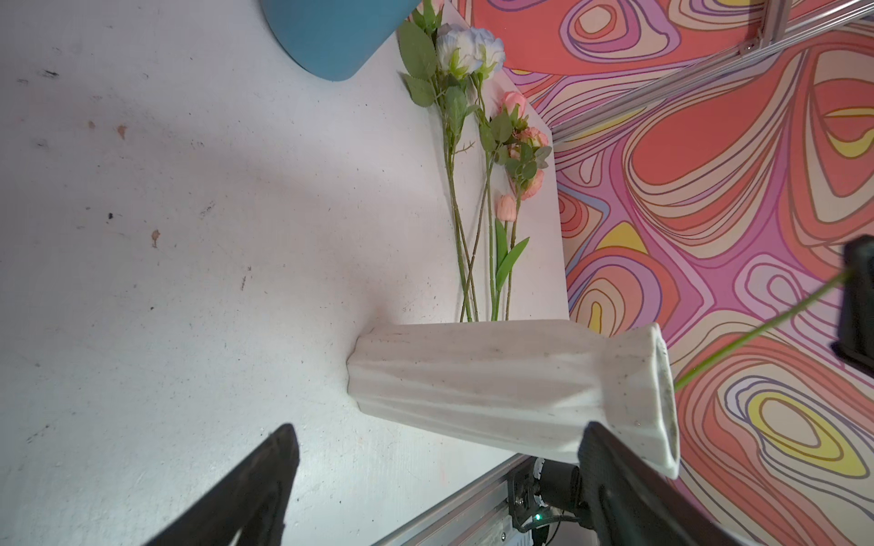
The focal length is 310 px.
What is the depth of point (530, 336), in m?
0.186
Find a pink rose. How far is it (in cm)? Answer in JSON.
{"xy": [505, 209], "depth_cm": 53.2}
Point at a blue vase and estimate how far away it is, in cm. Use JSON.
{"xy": [329, 32], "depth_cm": 25.6}
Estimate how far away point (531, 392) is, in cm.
16.8
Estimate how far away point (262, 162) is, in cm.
25.0
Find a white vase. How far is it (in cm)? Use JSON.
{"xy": [508, 385], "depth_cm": 17.7}
